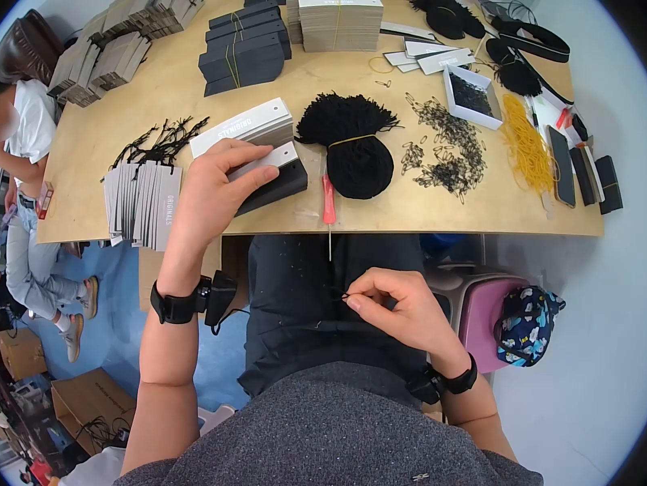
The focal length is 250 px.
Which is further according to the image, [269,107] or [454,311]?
[454,311]

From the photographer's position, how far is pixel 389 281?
24.0 centimetres

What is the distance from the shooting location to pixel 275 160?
0.255 meters

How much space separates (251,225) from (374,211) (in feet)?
0.527

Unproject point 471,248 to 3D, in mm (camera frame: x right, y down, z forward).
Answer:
(677, 23, 989)

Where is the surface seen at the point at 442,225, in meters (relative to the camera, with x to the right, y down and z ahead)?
(0.160, -0.024, 0.308)

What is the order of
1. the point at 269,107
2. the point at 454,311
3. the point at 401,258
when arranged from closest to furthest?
the point at 269,107 → the point at 401,258 → the point at 454,311

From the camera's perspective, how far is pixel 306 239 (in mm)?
528

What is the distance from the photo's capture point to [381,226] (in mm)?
311

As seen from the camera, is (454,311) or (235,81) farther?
(454,311)

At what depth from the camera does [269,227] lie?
1.028ft

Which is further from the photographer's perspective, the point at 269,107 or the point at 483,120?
the point at 483,120

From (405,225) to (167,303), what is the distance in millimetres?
293

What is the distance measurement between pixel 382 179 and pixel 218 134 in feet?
0.675

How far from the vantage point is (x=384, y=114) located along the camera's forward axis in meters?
0.321

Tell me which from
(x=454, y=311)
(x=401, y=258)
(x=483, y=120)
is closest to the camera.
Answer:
(x=483, y=120)

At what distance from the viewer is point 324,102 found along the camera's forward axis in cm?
30.1

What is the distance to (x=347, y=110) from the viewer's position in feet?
0.950

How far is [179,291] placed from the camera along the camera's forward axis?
211 millimetres

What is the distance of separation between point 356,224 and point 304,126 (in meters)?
0.154

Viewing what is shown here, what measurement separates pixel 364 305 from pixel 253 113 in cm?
25.3

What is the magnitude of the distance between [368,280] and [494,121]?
13.25 inches

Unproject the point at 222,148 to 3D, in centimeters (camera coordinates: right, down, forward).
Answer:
(-10.4, -9.9, 23.1)
